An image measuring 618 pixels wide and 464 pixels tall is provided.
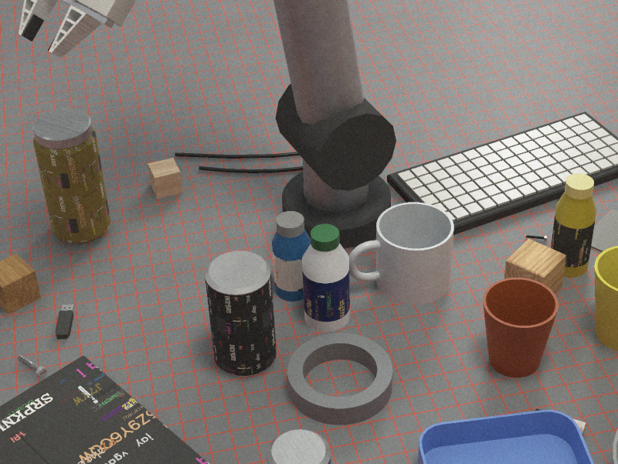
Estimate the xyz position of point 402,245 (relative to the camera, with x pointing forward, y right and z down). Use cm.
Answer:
(136.5, 10.8, 1.6)

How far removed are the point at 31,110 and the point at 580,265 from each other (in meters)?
0.786

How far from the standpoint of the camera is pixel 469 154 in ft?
4.939

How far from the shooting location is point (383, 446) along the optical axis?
115.8cm

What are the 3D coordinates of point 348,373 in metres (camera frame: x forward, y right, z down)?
(1.235, 0.041, 0.147)

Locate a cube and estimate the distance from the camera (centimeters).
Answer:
[165, 178], 146.6 centimeters

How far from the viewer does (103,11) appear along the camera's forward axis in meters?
1.097

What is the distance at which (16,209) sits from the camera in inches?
57.94

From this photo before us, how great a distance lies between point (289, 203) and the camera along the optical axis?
1.407 metres

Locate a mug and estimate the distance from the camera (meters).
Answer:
(410,265), 1.280 meters

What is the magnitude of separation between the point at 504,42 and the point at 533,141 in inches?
11.09

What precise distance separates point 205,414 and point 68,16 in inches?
16.26

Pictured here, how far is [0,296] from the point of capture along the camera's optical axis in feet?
4.315

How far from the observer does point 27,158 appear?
1.558 meters

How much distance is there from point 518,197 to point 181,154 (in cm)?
43.9

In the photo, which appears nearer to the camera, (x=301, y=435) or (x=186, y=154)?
(x=301, y=435)

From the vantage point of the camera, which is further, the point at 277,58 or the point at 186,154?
the point at 277,58

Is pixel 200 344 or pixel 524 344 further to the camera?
pixel 200 344

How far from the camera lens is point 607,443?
1152 millimetres
